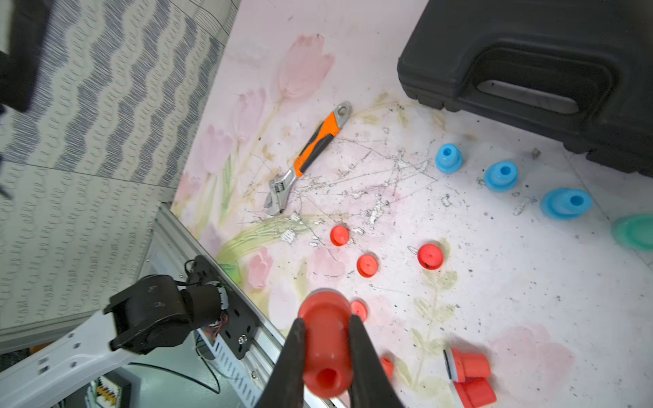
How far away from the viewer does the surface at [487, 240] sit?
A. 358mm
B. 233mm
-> B
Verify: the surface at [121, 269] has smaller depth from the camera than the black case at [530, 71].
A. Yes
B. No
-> B
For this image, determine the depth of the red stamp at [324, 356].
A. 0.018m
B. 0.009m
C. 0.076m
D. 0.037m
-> C
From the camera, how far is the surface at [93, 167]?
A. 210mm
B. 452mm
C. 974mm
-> B
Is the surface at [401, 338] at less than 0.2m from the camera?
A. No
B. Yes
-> A
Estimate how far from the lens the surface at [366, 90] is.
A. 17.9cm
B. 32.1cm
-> B
